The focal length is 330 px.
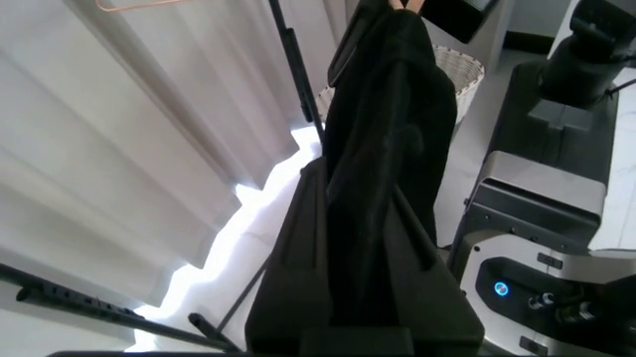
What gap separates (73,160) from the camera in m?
0.82

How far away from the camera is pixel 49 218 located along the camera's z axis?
2.830 feet

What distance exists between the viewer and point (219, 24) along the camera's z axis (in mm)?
998

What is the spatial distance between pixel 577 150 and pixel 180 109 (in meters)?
0.99

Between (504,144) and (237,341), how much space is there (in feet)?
3.35

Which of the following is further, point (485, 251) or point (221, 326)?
point (221, 326)

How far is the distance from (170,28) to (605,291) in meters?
1.05

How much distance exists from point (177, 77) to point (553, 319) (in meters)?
1.01

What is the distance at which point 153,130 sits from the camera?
96.0 centimetres

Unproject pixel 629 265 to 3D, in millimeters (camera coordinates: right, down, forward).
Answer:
(333, 88, 337)

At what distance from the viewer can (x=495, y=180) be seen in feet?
1.44

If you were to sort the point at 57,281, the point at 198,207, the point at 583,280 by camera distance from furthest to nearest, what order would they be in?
the point at 198,207, the point at 57,281, the point at 583,280

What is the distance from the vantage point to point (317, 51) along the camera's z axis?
1522mm

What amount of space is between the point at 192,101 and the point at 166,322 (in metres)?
0.80

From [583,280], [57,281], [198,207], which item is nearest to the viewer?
[583,280]

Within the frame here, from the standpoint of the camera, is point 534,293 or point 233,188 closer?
point 534,293

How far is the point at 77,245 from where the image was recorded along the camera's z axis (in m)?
0.94

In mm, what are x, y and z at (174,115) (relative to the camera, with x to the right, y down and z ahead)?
(-440, -210, 1015)

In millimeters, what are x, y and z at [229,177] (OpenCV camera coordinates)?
(-338, -19, 1286)

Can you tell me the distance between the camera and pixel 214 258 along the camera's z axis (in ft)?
4.20

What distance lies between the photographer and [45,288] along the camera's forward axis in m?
0.54

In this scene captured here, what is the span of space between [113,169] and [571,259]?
3.383 ft
